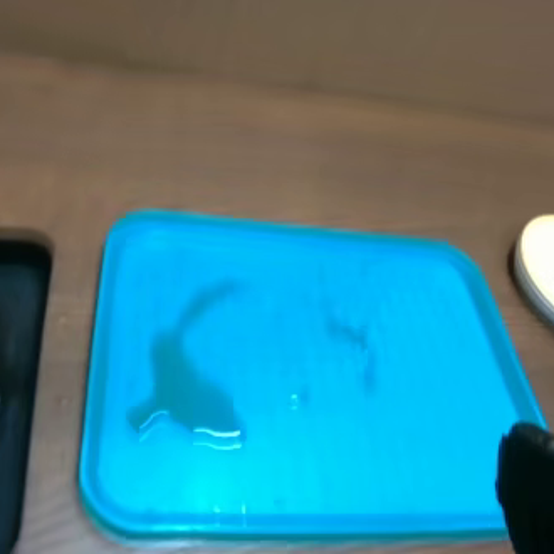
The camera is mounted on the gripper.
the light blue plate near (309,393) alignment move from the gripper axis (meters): 0.066 right, then 0.252 down
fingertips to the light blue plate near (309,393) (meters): 0.403
